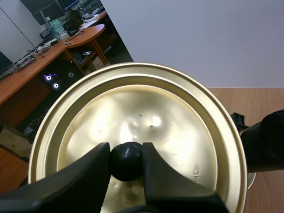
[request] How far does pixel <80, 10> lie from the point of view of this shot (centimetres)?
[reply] approximately 254.0 cm
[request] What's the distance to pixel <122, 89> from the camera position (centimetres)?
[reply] approximately 15.3 cm
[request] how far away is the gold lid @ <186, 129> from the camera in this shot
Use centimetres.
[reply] approximately 13.9 cm
